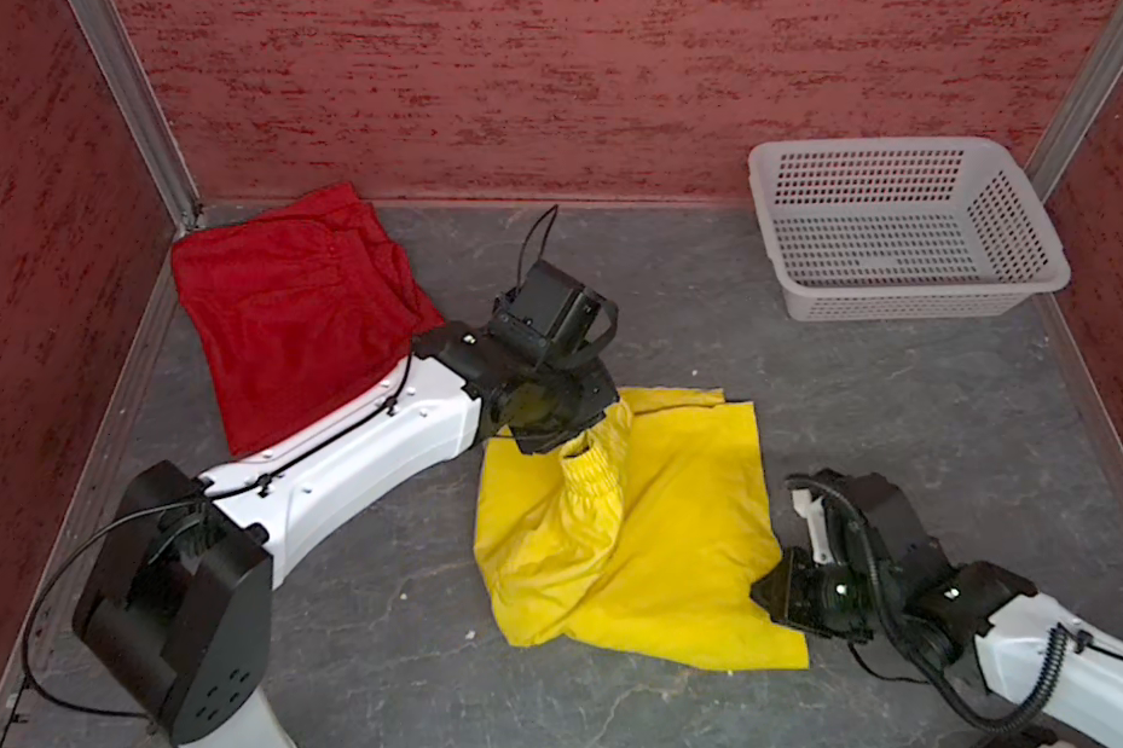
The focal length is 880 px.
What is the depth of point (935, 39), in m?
1.065
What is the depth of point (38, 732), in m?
0.797
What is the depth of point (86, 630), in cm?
48.1
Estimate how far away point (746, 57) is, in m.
1.084
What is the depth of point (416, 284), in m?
1.131
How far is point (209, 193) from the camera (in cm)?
126.1
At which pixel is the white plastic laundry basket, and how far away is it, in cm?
(955, 228), 121.2 cm
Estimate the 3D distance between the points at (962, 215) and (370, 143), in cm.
82.4
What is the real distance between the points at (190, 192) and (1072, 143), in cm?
121.8
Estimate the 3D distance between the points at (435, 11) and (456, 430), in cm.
61.5
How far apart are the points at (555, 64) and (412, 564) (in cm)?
60.8
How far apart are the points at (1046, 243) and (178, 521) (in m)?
1.016
